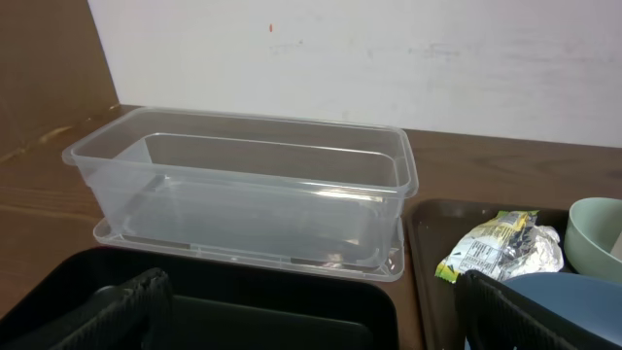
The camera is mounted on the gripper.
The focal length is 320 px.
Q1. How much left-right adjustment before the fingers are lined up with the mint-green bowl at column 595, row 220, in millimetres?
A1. right: 311mm

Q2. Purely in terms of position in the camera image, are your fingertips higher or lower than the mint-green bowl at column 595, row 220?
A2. lower

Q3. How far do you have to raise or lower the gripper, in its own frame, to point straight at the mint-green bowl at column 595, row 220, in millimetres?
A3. down: 122mm

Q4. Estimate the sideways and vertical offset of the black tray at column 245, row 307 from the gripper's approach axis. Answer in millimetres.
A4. left: 58mm, down: 152mm

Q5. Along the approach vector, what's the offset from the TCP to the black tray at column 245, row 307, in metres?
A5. ~0.125m

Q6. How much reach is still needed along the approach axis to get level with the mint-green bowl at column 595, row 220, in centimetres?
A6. ~21.7cm

